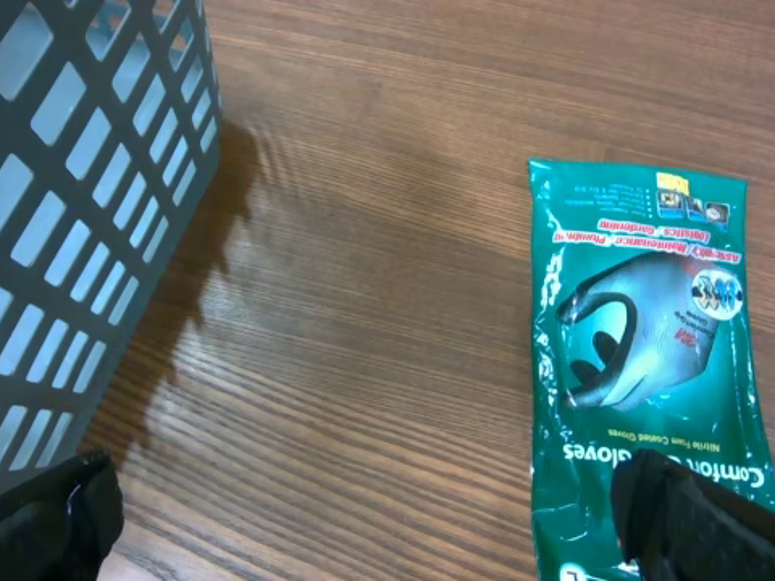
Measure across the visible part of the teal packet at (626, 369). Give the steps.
Physical size ≈ 12.5 cm
Opposite edges: (535, 370), (753, 368)
Size in the image = √((753 − 535)² + (370 − 368)²) = 218 px
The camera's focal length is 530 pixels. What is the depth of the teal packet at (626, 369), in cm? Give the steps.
Depth = focal length × physical size ÷ size in the image = 530 × 12.5 ÷ 218 = 30.4 cm
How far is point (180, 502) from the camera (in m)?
0.284
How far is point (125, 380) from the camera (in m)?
0.305
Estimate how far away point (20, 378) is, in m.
0.199
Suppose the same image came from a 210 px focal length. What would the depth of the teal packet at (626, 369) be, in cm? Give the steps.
Depth = focal length × physical size ÷ size in the image = 210 × 12.5 ÷ 218 = 12.0 cm
